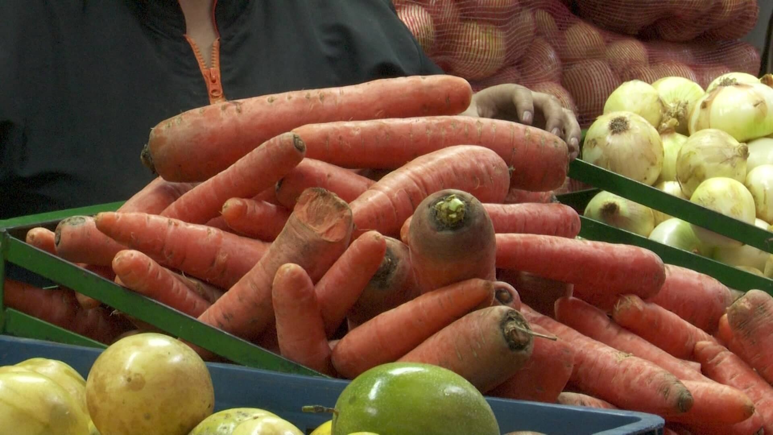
**Question:** How far is the pale yellow onion located at (625, 146) from where the picture was taken?
**Answer:** 1206 millimetres

**Question:** For the log: distance between the long carrot located at (288, 114) and the spot at (231, 255)?
**Answer:** 122 millimetres

**Question:** 300 millimetres: is the spot at (231, 255) farther than that from the camera?
**Answer:** yes

**Question:** Find the distance between the long carrot located at (288, 114) and the camera.
**Answer:** 841 millimetres

**Question:** Estimate the distance between the camera and the round yellow fruit located at (149, 388).
**Answer:** 620 millimetres

**Question:** Estimate depth: the spot at (245, 120).
**Answer:** 830 millimetres

**Question:** What's the range from the camera to the spot at (447, 358)?
**Answer:** 698 millimetres

**Question:** Check: the spot at (501, 340) nearer than 400 millimetres to camera?
**Answer:** no

